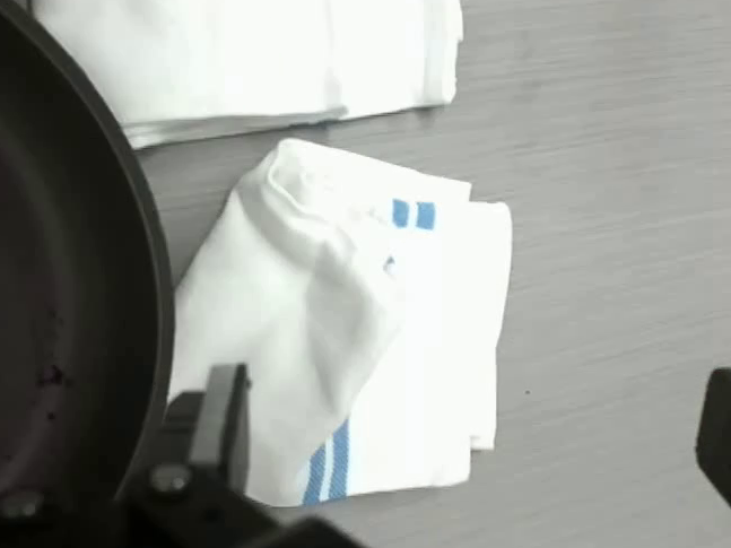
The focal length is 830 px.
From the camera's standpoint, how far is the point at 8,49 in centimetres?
29.8

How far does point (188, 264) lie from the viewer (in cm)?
37.8

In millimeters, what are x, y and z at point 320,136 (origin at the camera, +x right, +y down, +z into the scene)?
(-22, -65, 396)

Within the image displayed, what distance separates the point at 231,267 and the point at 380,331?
0.073m

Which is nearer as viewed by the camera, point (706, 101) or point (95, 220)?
point (95, 220)

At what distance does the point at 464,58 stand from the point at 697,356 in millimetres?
239

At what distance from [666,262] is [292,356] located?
24.2 cm

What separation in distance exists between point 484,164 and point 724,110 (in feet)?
0.510

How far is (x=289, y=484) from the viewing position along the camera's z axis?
0.382 meters

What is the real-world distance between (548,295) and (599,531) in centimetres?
16.1

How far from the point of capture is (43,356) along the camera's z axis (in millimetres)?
360

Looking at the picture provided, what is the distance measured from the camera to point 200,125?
353 mm

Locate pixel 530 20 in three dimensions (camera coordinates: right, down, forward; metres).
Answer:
(0.083, -0.128, 0.432)

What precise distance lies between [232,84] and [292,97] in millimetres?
28

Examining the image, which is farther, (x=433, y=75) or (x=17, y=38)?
(x=433, y=75)

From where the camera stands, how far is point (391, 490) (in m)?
0.446

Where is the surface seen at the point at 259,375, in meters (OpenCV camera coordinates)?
(-0.048, 0.046, 0.368)

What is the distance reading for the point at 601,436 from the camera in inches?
19.61

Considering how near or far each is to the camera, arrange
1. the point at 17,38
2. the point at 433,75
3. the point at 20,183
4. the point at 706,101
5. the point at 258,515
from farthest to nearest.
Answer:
the point at 706,101 → the point at 433,75 → the point at 20,183 → the point at 17,38 → the point at 258,515

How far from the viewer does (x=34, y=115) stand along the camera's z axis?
12.69 inches

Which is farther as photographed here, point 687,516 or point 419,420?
point 687,516

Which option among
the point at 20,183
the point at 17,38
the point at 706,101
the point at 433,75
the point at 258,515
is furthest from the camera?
the point at 706,101

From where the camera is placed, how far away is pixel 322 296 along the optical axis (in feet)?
1.226
